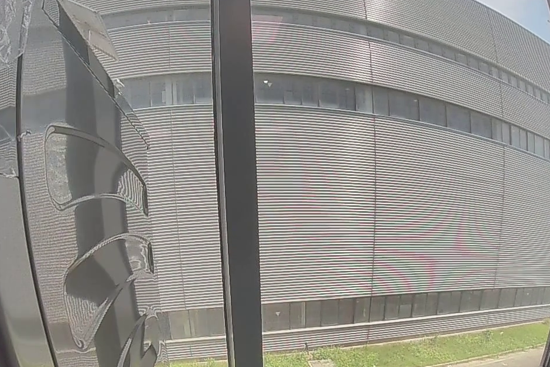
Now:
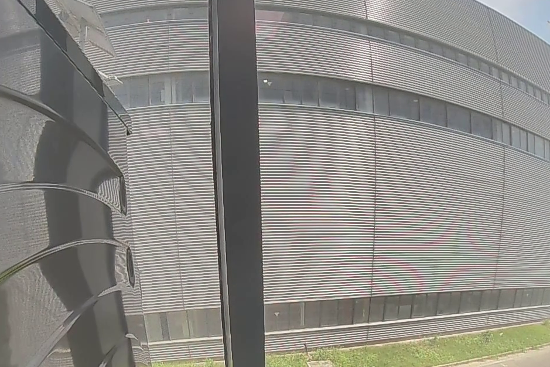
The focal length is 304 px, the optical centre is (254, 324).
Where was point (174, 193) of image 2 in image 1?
[181, 195]
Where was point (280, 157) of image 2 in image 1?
[280, 158]
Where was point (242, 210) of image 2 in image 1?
[242, 210]
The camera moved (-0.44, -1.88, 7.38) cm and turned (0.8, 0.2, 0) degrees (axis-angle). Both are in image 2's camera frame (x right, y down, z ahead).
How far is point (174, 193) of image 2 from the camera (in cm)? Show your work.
Match in image 1: (181, 195)
Lens distortion: too large to triangulate
Depth by eye ≈ 59.7 cm
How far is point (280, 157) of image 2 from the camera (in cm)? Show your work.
Match in image 1: (280, 158)
Lens distortion: too large to triangulate
Depth by eye ≈ 61.8 cm
